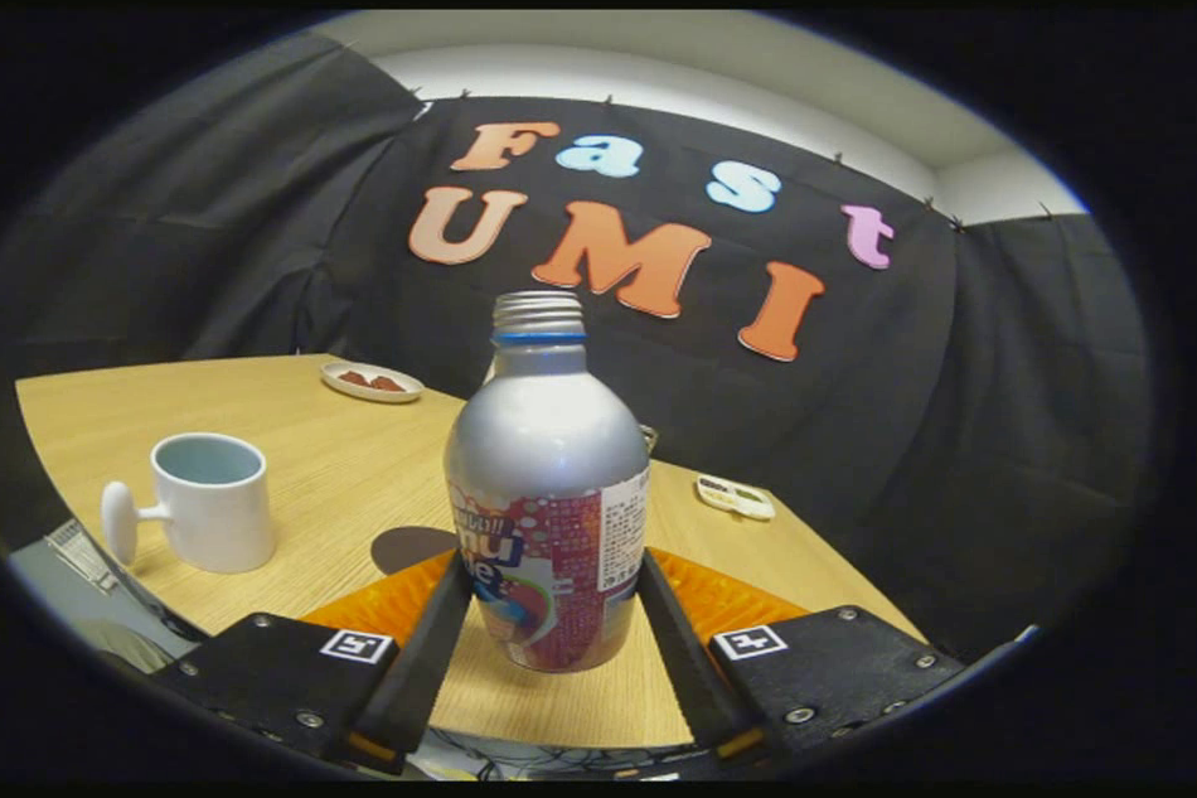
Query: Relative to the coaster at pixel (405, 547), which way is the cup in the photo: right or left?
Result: Left.
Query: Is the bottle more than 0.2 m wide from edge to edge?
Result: No.
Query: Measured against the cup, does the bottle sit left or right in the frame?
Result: Right.
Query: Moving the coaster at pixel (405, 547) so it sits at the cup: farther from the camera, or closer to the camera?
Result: Closer.
